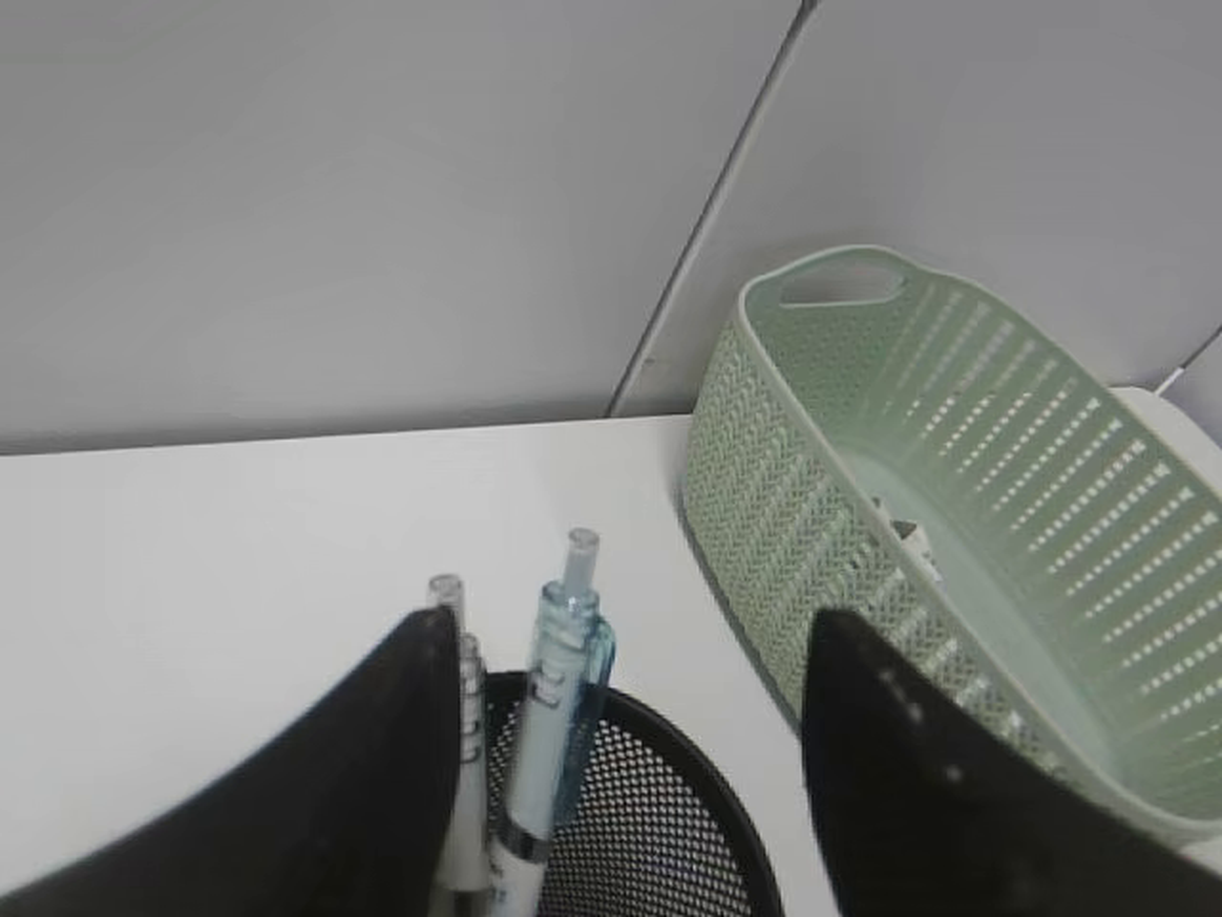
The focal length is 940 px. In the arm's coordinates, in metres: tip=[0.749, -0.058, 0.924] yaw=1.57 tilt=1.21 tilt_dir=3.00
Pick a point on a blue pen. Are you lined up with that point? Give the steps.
Blue pen: at (558, 696)
Spot straight below the gripper: (486, 874)
Offset right in the picture ≈ 0.001 m
Offset up in the picture ≈ 0.016 m
Picture right, in the arm's axes = (cos(yaw), sin(yaw)) = (cos(1.57), sin(1.57)) = (0.001, 1.000)
Picture up, in the arm's axes = (-sin(yaw), cos(yaw)) = (-1.000, 0.001)
Move = offset right * picture right + offset up * picture up = 0.001 * (0.001, 1.000) + 0.016 * (-1.000, 0.001) = (-0.016, 0.001) m
Goal = tip + move = (0.749, -0.058) + (-0.016, 0.001) = (0.733, -0.057) m
Distance to move = sqrt((-0.016)^2 + 0.001^2) = 0.016 m
Lined up (within 0.02 m)? 0.016 < 0.02, so yes
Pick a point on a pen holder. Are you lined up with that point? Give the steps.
Pen holder: at (711, 812)
Spot straight below the gripper: (486, 874)
Offset right in the picture ≈ 0.039 m
Offset up in the picture ≈ 0.013 m
Picture right, in the arm's axes = (cos(yaw), sin(yaw)) = (cos(1.57), sin(1.57)) = (0.001, 1.000)
Picture up, in the arm's axes = (-sin(yaw), cos(yaw)) = (-1.000, 0.001)
Move = offset right * picture right + offset up * picture up = 0.039 * (0.001, 1.000) + 0.013 * (-1.000, 0.001) = (-0.013, 0.039) m
Goal = tip + move = (0.749, -0.058) + (-0.013, 0.039) = (0.736, -0.019) m
Distance to move = sqrt((-0.013)^2 + 0.039^2) = 0.041 m
Lined up (within 0.02 m)? 0.041 >= 0.02, so no
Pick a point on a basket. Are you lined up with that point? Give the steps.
Basket: at (900, 459)
Spot straight below the gripper: (486, 874)
Offset right in the picture ≈ 0.183 m
Offset up in the picture ≈ 0.228 m
Picture right, in the arm's axes = (cos(yaw), sin(yaw)) = (cos(1.57), sin(1.57)) = (0.001, 1.000)
Picture up, in the arm's axes = (-sin(yaw), cos(yaw)) = (-1.000, 0.001)
Move = offset right * picture right + offset up * picture up = 0.183 * (0.001, 1.000) + 0.228 * (-1.000, 0.001) = (-0.228, 0.183) m
Goal = tip + move = (0.749, -0.058) + (-0.228, 0.183) = (0.521, 0.125) m
Distance to move = sqrt((-0.228)^2 + 0.183^2) = 0.292 m
Lined up (within 0.02 m)? 0.292 >= 0.02, so no
